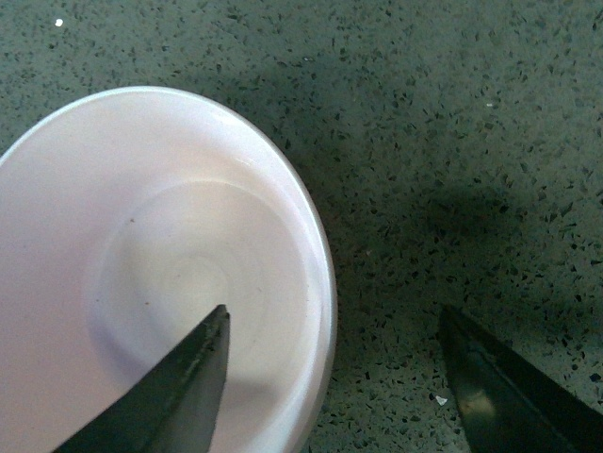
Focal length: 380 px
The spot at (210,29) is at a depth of 15.4 cm.
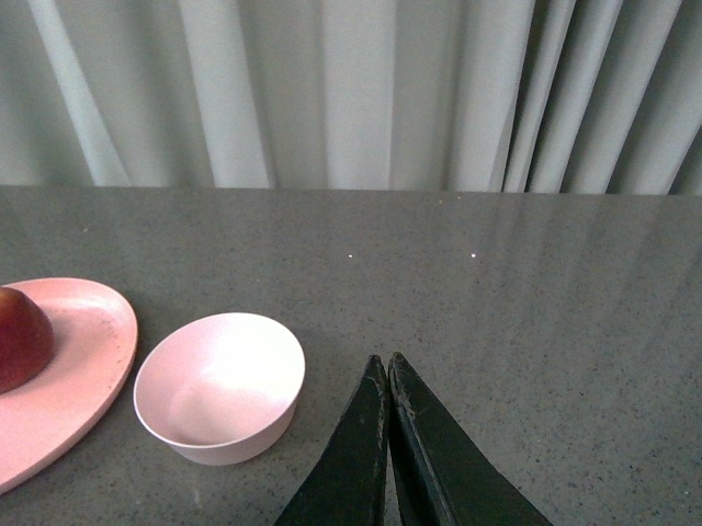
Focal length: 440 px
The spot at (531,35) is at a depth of 51.6 cm.
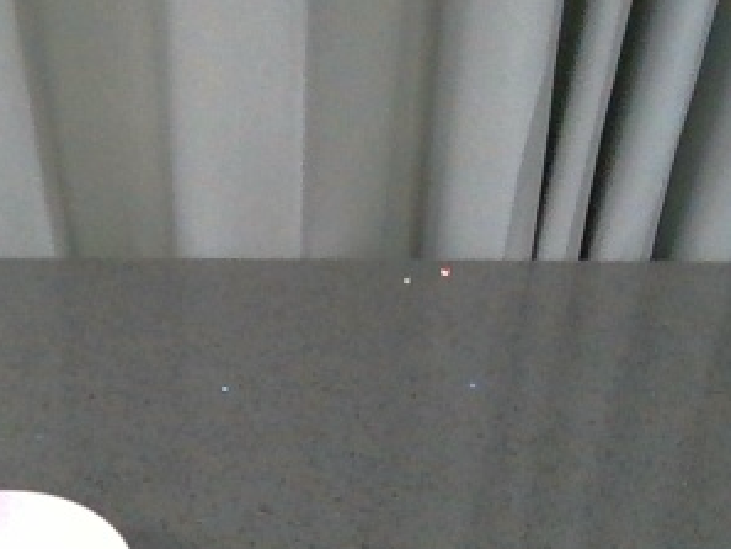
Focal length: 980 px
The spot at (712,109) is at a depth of 70.4 cm.
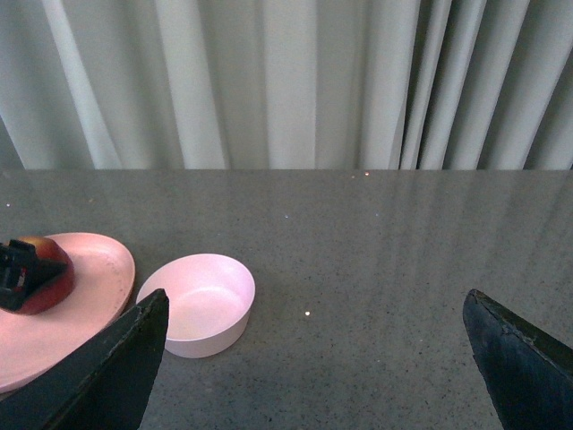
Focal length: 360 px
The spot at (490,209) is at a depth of 59.8 cm.
